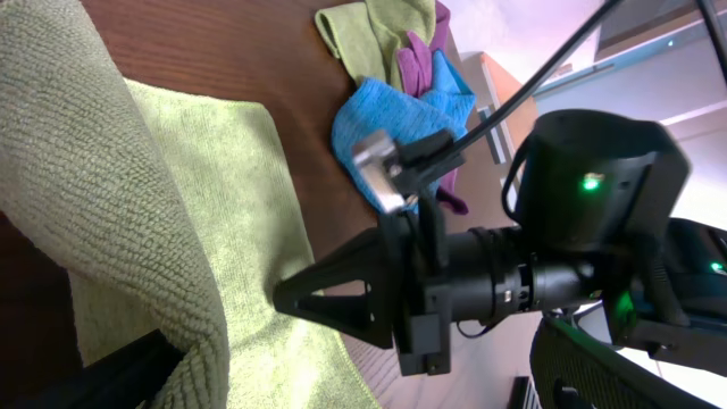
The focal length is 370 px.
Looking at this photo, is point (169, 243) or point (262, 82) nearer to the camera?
point (169, 243)

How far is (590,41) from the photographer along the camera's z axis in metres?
1.613

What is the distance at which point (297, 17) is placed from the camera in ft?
1.208

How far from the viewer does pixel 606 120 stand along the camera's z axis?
0.192 meters

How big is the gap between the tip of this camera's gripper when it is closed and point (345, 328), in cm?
14.3

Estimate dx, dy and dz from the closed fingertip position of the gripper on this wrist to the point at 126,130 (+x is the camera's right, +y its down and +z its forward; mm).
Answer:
(-66, -55, 7)

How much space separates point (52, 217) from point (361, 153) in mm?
137

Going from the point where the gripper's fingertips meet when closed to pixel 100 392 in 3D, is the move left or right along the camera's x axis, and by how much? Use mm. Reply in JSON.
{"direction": "left", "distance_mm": 43}

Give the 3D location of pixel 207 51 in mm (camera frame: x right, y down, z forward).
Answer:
(-112, -109, 259)

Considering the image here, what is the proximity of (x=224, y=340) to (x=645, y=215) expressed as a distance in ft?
0.665

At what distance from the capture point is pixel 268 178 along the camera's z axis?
0.276 metres

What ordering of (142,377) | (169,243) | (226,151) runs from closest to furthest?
1. (142,377)
2. (169,243)
3. (226,151)

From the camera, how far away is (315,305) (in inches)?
9.45

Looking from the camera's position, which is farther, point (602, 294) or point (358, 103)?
point (358, 103)

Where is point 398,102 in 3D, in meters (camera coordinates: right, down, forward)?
(0.037, -0.118, 0.426)

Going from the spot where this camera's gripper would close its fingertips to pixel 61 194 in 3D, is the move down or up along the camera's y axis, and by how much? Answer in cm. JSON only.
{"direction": "up", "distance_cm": 3.6}

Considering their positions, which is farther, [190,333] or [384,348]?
[384,348]

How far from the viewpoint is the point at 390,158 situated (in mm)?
194

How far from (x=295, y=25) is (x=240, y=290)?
266 millimetres

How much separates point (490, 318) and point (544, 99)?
3.098 m

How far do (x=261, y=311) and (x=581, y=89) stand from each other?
126.38 inches

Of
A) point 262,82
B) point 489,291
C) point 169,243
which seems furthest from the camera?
point 262,82

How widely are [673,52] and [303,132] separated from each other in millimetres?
3258

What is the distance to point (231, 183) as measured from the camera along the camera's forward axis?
0.246 metres

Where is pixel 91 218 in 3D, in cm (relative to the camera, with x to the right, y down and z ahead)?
(-6.5, 0.3, 8.7)

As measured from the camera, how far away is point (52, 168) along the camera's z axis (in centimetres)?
8.9

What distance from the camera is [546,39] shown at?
4.431 ft
